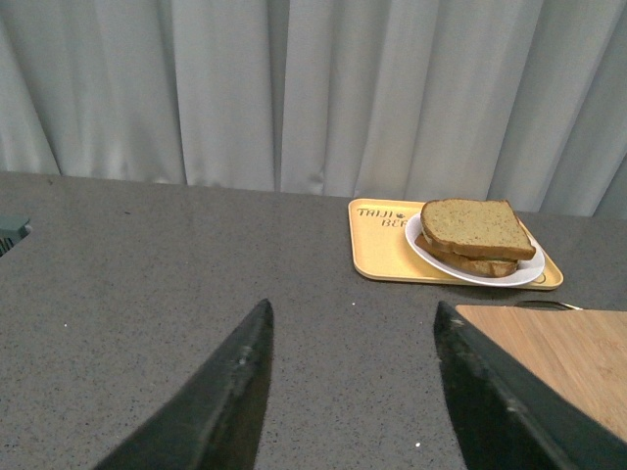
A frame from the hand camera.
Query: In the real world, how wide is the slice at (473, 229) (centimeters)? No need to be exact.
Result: Around 14 cm across.
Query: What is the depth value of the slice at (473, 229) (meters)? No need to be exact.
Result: Estimated at 0.55 m.
